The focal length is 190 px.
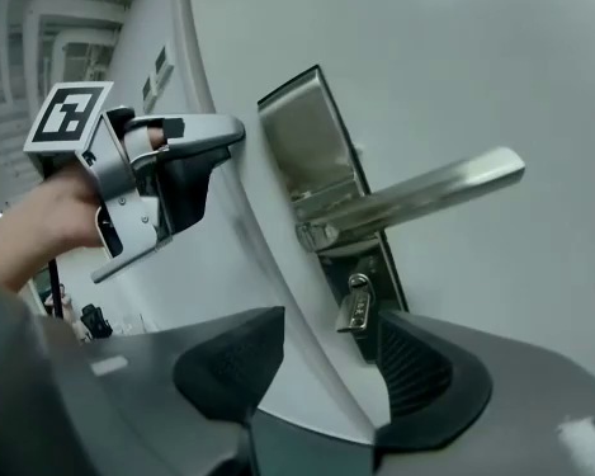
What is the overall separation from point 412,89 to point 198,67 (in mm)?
359

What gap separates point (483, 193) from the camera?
0.10 m

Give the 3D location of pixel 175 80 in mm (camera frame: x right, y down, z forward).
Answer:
(-286, -333, 319)

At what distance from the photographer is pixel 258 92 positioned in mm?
168

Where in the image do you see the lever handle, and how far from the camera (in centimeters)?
(429, 191), 12.5 centimeters

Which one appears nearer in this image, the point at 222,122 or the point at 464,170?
the point at 464,170

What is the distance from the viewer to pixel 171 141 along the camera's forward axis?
0.14 m

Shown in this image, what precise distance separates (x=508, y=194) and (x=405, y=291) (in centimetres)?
12.7

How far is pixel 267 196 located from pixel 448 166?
0.17 m

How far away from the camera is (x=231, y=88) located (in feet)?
0.59

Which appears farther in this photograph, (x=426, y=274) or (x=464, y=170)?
(x=426, y=274)

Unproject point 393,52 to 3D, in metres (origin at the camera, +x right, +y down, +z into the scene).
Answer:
(0.071, -0.147, 0.099)

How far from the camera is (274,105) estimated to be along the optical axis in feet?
0.53

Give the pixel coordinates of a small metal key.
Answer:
(357, 306)

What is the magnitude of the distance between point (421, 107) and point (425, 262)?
13.2 centimetres

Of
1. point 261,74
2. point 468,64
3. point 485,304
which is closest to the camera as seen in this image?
point 468,64

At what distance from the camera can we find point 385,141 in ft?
0.43

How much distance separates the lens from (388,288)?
163 millimetres

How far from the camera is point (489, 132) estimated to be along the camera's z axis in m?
0.09
